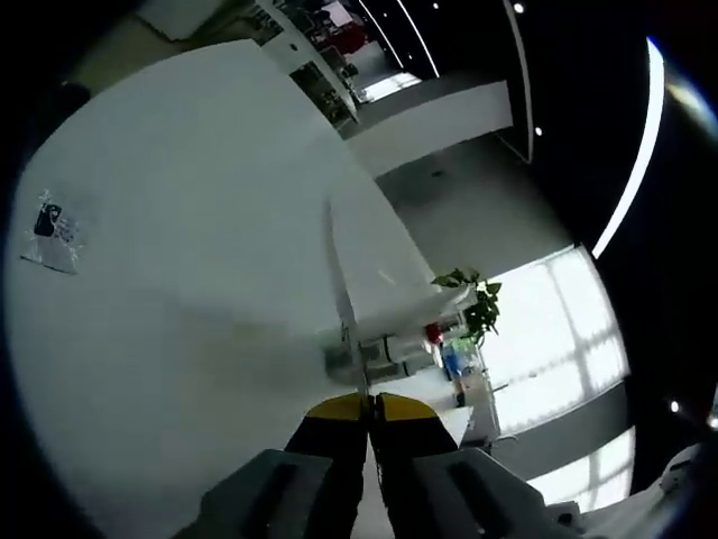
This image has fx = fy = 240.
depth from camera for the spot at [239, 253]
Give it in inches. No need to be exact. 8 in.
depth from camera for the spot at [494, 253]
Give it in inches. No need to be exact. 96 in.
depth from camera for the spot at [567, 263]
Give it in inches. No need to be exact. 79 in.
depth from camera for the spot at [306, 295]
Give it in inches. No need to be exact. 11 in.
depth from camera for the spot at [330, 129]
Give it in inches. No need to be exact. 27 in.
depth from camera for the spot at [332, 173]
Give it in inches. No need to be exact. 21 in.
